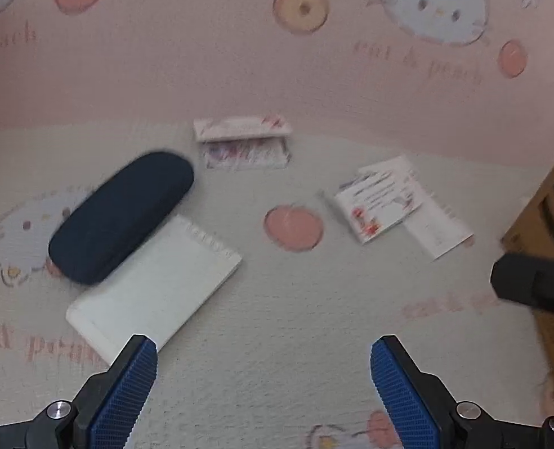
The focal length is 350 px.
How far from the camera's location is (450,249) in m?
0.35

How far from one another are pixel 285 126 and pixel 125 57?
216mm

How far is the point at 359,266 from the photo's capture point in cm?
30.8

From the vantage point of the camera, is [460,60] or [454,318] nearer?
[454,318]

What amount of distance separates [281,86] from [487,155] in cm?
35.7

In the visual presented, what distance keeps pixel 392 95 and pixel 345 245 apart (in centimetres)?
24.2

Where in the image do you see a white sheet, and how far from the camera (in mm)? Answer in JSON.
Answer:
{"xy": [437, 224], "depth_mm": 366}

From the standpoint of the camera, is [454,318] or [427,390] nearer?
[427,390]

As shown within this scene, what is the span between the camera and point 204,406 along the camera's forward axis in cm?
20.4

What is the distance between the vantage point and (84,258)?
232mm

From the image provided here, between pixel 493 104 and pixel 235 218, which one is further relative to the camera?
pixel 493 104

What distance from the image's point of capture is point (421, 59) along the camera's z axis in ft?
1.34

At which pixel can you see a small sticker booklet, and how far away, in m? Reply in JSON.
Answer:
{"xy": [244, 143], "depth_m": 0.387}

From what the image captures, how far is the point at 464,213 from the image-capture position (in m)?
0.39

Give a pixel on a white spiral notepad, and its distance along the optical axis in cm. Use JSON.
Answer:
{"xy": [158, 291], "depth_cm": 25.5}

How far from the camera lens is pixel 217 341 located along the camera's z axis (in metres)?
0.24

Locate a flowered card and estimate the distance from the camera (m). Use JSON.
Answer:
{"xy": [375, 202], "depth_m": 0.345}

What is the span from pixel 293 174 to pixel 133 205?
17.6 centimetres

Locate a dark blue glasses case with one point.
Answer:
(121, 217)

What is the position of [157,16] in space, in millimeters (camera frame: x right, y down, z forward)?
(-137, -248, 336)

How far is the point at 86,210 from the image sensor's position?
254 millimetres

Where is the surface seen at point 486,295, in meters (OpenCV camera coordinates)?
(0.223, 0.072, 0.313)
